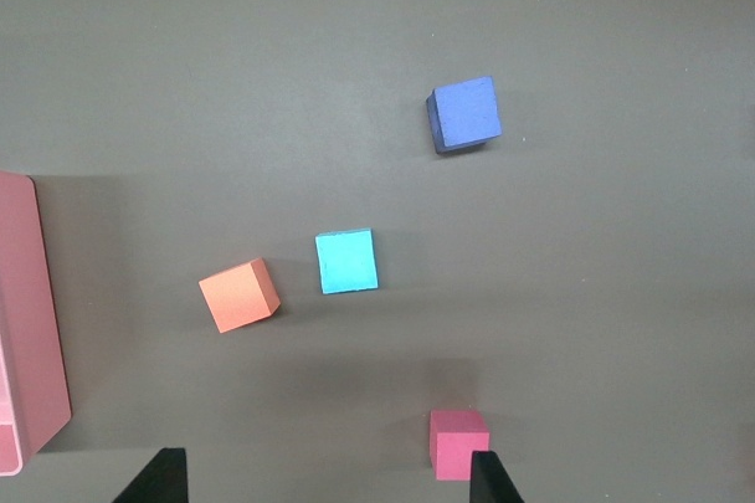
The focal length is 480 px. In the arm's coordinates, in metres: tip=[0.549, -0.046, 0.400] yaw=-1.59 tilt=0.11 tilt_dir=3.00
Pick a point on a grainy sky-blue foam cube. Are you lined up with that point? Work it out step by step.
Grainy sky-blue foam cube: pixel (348, 267)
Spot straight below the gripper: (355, 276)
Offset right in the image ≈ -0.007 m
Offset up in the image ≈ 0.009 m
Image right, in the arm's axes = (cos(yaw), sin(yaw)) = (cos(-1.59), sin(-1.59)) = (-0.019, -1.000)
Image up, in the arm's axes = (-sin(yaw), cos(yaw)) = (1.000, -0.019)
Move = offset right × image right + offset up × image up = -0.007 × (-0.019, -1.000) + 0.009 × (1.000, -0.019) = (0.009, 0.007) m
Target = tip + move = (0.549, -0.046) + (0.009, 0.007) = (0.558, -0.039) m
Distance to move = √(0.009² + 0.007²) = 0.011 m
Lined up (within 0.02 m)? 0.011 < 0.02, so yes
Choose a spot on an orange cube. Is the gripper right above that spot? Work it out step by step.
Orange cube: pixel (240, 293)
Spot straight below the gripper: (355, 276)
Offset right in the image ≈ -0.121 m
Offset up in the image ≈ -0.015 m
Image right, in the arm's axes = (cos(yaw), sin(yaw)) = (cos(-1.59), sin(-1.59)) = (-0.019, -1.000)
Image up, in the arm's axes = (-sin(yaw), cos(yaw)) = (1.000, -0.019)
Move = offset right × image right + offset up × image up = -0.121 × (-0.019, -1.000) + (-0.015) × (1.000, -0.019) = (-0.013, 0.121) m
Target = tip + move = (0.549, -0.046) + (-0.013, 0.121) = (0.536, 0.075) m
Distance to move = √((-0.013)² + 0.121²) = 0.122 m
Lined up (within 0.02 m)? 0.122 ≥ 0.02, so no
